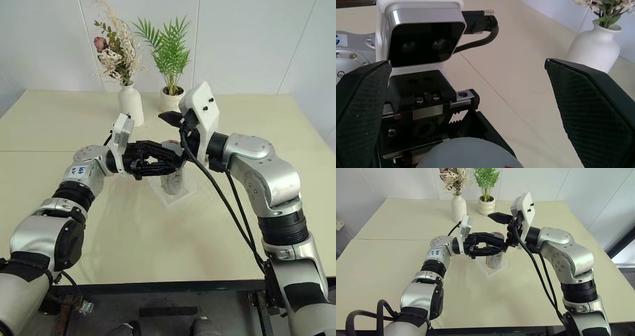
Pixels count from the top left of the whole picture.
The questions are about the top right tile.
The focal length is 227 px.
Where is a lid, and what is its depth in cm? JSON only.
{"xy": [463, 167], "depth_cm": 8.2}
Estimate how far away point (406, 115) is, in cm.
12.9
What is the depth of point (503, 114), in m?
0.378
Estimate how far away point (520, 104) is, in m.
0.405
